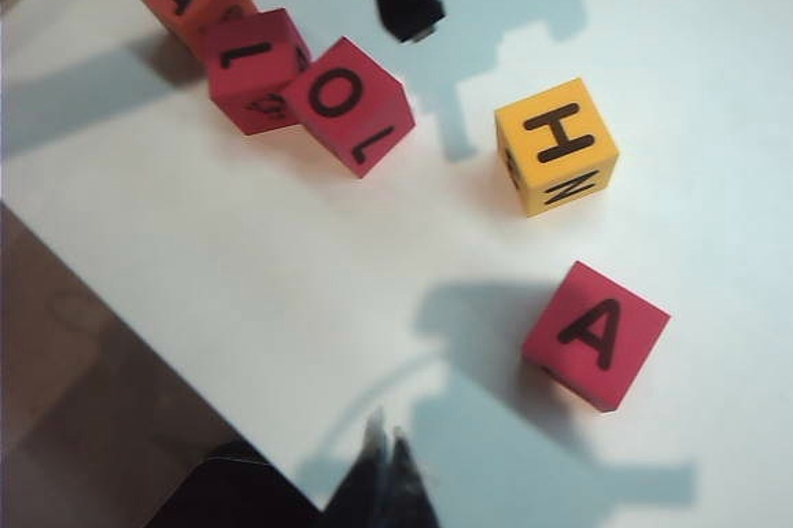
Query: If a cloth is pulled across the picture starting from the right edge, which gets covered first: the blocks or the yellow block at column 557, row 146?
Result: the yellow block
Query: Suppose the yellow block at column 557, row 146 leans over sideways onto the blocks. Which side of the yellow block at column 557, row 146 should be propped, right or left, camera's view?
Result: left
